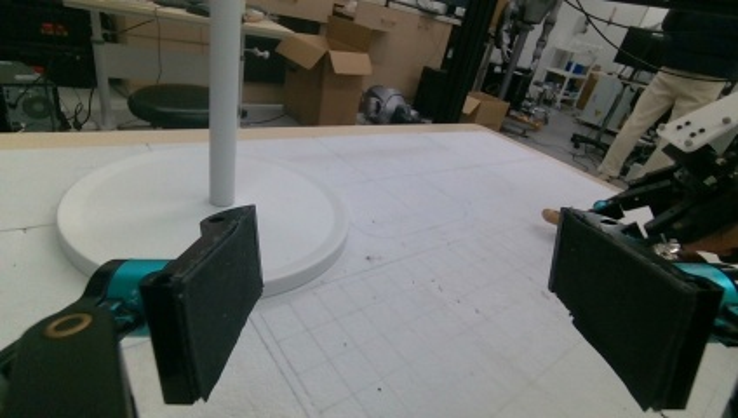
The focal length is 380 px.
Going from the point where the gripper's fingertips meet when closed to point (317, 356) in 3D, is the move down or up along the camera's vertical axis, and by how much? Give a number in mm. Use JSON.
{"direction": "down", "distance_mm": 75}

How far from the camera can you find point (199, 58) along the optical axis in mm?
1837

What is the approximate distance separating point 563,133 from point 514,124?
1.995ft

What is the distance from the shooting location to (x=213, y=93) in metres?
0.260

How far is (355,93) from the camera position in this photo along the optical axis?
2330 mm

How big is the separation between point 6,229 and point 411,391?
10.91 inches

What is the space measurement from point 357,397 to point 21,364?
0.168 metres

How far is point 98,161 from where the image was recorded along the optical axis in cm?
34.4

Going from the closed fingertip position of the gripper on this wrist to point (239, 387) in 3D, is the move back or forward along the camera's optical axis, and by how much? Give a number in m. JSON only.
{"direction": "forward", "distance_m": 0.072}

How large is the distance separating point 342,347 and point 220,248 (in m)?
0.159

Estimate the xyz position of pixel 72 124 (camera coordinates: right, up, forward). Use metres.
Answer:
(-1.324, 0.375, 1.671)

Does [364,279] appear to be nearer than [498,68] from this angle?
Yes

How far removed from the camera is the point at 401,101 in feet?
8.588

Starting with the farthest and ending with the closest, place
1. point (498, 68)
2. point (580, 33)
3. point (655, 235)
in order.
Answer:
point (580, 33) > point (498, 68) > point (655, 235)

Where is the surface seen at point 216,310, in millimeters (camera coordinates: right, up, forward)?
(-30, -20, 75)

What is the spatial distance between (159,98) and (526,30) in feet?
10.284

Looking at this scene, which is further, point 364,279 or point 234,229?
point 364,279

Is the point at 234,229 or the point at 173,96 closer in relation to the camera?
the point at 234,229

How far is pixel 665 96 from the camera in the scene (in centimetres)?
231.9

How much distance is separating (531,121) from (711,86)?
156.0 cm

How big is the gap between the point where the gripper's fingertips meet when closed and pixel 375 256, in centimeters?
19.3

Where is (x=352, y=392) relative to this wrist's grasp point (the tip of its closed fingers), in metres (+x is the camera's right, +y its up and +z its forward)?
(-0.018, -0.088, 0.082)

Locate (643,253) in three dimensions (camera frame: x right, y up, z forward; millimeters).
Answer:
(52, -9, 72)

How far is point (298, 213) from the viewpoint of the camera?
0.318 m

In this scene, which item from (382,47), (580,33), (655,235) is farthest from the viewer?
(580,33)

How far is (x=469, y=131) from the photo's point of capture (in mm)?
729

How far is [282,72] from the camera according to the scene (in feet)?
8.465
